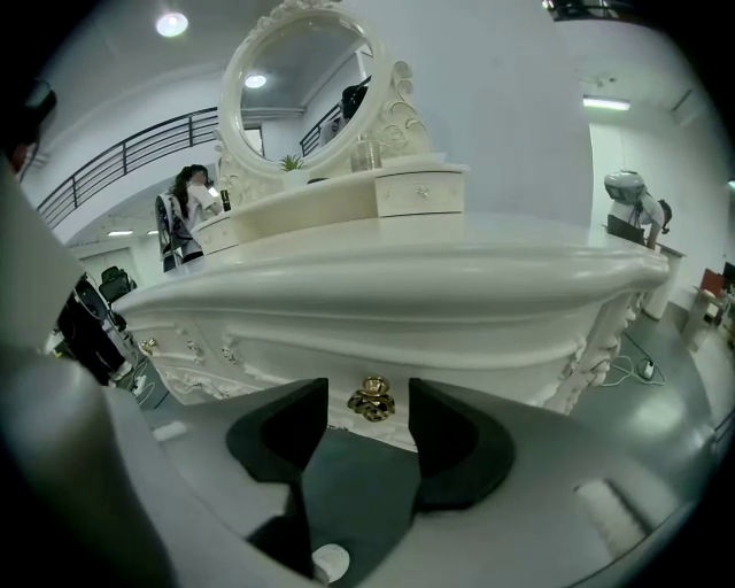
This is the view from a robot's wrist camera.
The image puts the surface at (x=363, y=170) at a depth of 31.9 cm.
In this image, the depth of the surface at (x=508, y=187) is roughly 37.6 cm.
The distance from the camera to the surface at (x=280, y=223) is 40.7 cm.
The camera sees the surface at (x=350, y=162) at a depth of 33.2 cm.
